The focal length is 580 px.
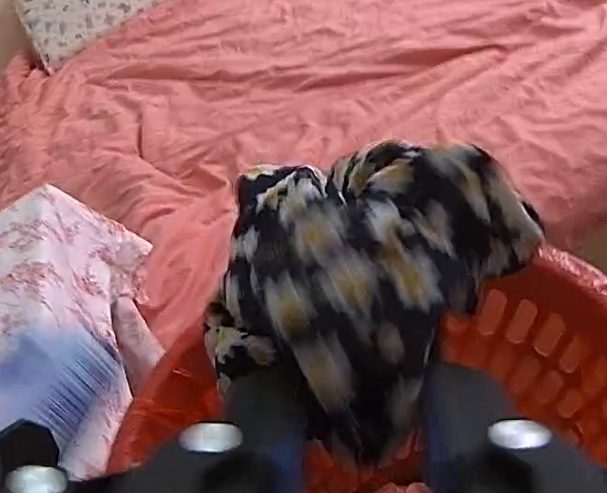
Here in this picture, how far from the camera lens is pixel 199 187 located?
3.047ft

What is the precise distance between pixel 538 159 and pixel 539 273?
457 millimetres

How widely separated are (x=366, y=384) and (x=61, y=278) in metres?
0.393

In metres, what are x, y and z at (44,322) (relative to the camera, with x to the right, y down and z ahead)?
(-0.177, 0.054, 0.365)

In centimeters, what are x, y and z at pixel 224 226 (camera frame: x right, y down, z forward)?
(-11.0, -2.7, 80.6)

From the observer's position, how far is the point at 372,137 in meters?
0.856

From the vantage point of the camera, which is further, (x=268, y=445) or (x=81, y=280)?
(x=81, y=280)

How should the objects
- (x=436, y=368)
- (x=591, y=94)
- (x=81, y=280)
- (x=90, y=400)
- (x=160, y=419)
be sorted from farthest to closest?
1. (x=591, y=94)
2. (x=81, y=280)
3. (x=90, y=400)
4. (x=160, y=419)
5. (x=436, y=368)

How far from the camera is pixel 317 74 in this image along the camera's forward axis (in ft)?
3.591

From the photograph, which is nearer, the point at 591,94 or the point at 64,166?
the point at 591,94

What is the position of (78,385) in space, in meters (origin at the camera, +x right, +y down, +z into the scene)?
(-0.147, 0.092, 0.349)

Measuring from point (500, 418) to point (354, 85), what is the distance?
997 millimetres

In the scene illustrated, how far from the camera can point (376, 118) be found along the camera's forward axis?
2.926 ft

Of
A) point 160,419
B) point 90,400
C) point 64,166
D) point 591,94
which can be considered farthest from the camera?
point 64,166

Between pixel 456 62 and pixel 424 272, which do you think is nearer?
pixel 424 272

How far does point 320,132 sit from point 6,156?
977 mm

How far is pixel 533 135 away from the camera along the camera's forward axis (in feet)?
2.311

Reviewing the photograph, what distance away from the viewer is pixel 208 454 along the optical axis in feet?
0.249

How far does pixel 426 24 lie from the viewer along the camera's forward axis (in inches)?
43.29

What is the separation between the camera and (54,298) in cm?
39.4

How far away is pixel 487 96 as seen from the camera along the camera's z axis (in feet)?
2.668

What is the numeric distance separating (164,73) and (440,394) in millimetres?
1470

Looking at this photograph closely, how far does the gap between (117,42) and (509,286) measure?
1.800 metres
